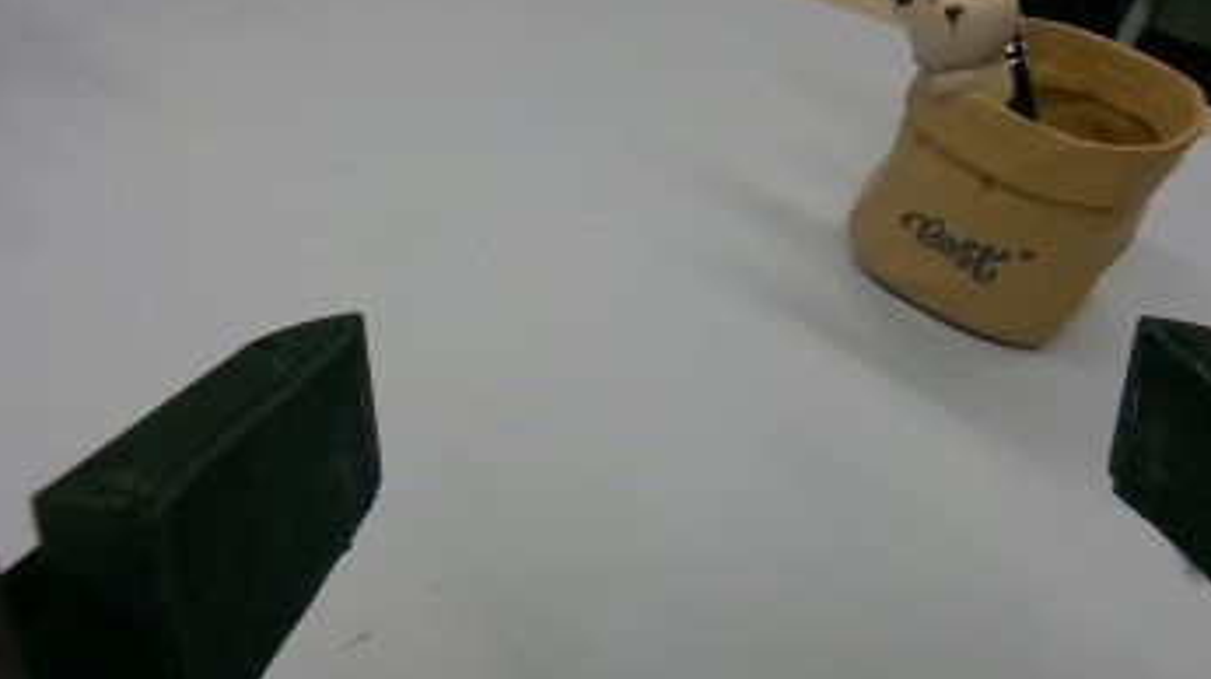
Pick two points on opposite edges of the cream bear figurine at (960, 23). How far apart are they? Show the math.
True span: about 2.8 cm
Edge pixels: (906, 18), (1017, 30)
Span in pixels = sqrt((1017 - 906)^2 + (30 - 18)^2) = 112 px
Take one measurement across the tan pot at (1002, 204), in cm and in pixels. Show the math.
True span: about 9.7 cm
Edge pixels: (929, 309), (1099, 40)
Span in pixels = sqrt((1099 - 929)^2 + (309 - 40)^2) = 318 px
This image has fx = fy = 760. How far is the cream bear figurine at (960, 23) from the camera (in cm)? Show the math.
Distance = focal length * true span / span in pixels = 760 * 2.8 / 112 = 19.0 cm
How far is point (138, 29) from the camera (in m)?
0.359
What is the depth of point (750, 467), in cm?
20.4
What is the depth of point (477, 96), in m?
0.334
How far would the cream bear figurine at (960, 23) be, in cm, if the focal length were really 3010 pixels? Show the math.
Distance = focal length * true span / span in pixels = 3010 * 2.8 / 112 = 75.2 cm
